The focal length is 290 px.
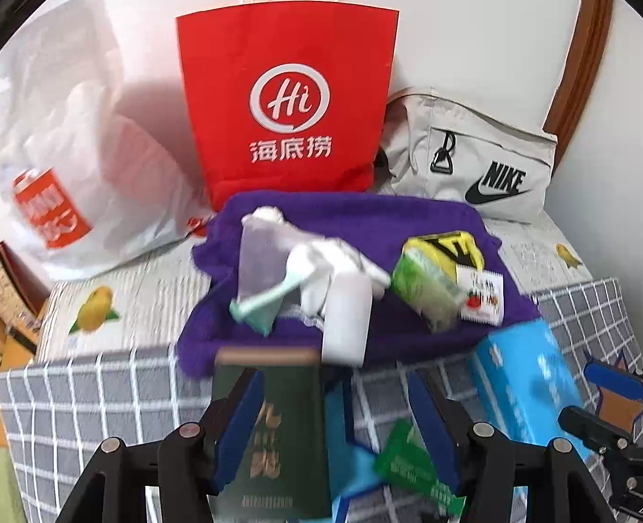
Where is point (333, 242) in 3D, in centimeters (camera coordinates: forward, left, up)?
(26.8, -1.1, 1.7)

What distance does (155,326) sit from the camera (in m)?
0.264

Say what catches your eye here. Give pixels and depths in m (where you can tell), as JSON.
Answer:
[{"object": "red paper bag", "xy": [290, 96], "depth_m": 0.276}, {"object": "purple towel", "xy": [341, 218], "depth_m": 0.366}, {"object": "white bottle", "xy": [345, 320], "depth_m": 0.183}, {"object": "white plastic bag", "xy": [74, 151]}, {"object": "dark green box", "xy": [280, 442], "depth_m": 0.150}]

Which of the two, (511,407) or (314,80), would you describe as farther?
(314,80)

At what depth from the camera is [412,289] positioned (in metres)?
0.270

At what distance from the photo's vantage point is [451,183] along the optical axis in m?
0.367

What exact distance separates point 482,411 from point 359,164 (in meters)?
0.323

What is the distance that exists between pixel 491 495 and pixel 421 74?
52.5cm

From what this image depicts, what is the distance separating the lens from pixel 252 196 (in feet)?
1.144

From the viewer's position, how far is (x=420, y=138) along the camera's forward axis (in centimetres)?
36.2

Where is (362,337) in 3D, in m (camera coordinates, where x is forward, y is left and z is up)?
(0.186, -0.027, -0.050)

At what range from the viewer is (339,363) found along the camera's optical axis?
0.629 feet

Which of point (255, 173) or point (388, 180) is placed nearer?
point (255, 173)

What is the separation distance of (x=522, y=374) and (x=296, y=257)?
217 mm

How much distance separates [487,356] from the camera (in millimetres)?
216

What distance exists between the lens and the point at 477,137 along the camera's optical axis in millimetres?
340

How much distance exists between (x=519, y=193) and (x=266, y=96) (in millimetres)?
396

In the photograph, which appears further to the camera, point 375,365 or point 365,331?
point 375,365
